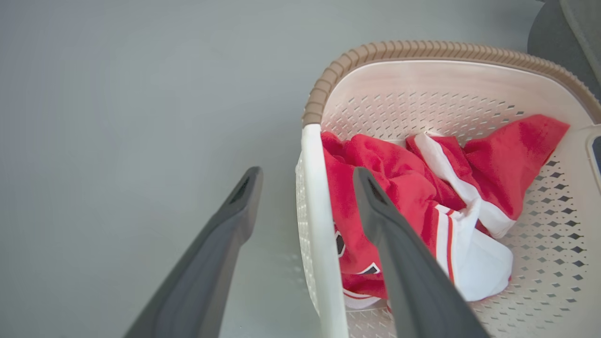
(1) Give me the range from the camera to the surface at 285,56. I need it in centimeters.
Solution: 29.4 cm
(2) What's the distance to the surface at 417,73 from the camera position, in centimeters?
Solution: 18.0 cm
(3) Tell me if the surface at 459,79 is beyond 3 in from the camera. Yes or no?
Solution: yes
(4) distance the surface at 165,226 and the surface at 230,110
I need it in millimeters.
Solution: 141 mm
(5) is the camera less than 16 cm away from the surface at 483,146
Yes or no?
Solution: no
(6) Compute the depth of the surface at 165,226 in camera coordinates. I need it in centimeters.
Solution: 22.1 cm
